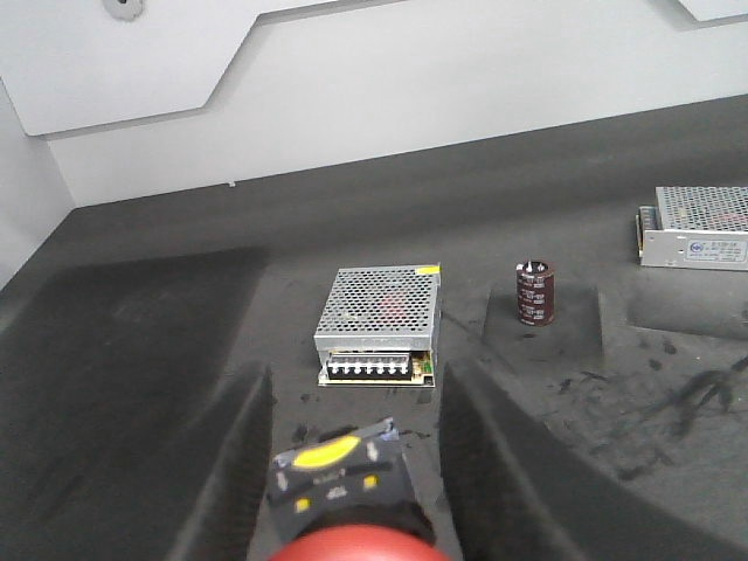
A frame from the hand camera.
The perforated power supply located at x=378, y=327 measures ninety-nine millimetres across.
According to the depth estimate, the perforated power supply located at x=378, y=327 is four hundred sixty-nine millimetres from the camera.
